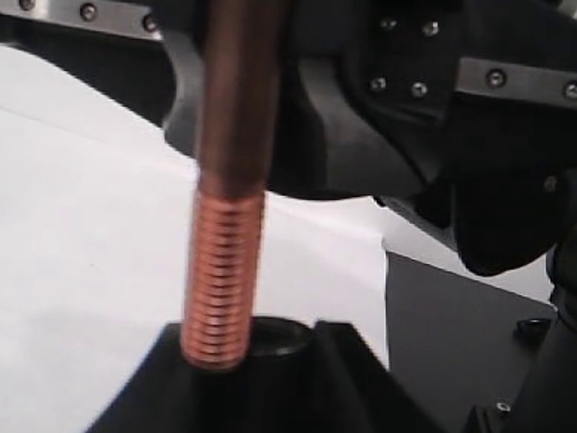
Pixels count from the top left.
Operator: How far is point (224, 193) from me, looking through this camera? Round it.
Robot: 3 in
Operator: Compared with point (235, 79), is point (346, 171) closer to the camera? Yes or no?
Robot: No
Operator: Looking at this photo, what's the depth of point (267, 371)? Round it.
Robot: 4 in
Operator: How far does point (181, 257) lie from the point of view of this shot? Round it.
Robot: 22 in
Operator: Estimate the distance from the camera to point (518, 71). Round it.
Robot: 6 in
Operator: What's the camera's distance to point (439, 412)? Round it.
Robot: 19 in
Operator: So how far is point (518, 71) from point (181, 257)? Round it.
Robot: 17 in
